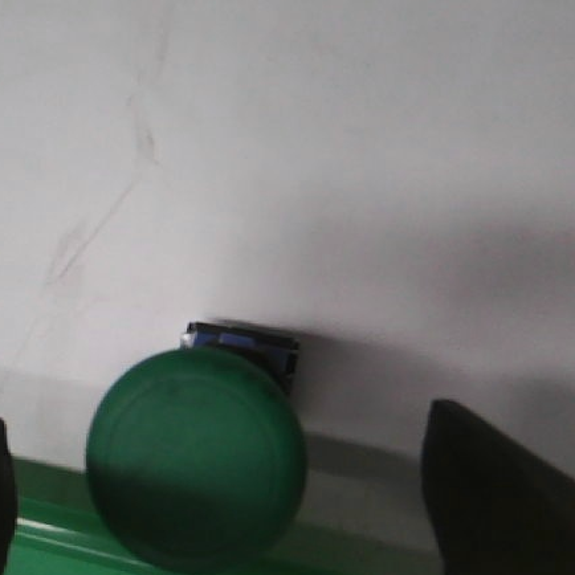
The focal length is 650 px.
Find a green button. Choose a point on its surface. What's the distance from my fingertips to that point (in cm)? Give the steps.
Where the fingertips would meet: pixel (228, 460), depth ~ 11.7 cm
Green button: pixel (196, 461), depth ~ 11.3 cm
Ahead = object depth - fingertip depth = 11.3 - 11.7 = -0.4 cm
Right of the fingertips ~ -0.6 cm
Down from the fingertips ~ -0.1 cm
Distance = sqrt(ahead**2 + right**2 + down**2) = sqrt((-0.4)**2 + (-0.6)**2 + (-0.1)**2) = 0.7 cm
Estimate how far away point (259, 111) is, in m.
0.19
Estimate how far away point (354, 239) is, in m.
0.18
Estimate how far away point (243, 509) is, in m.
0.11
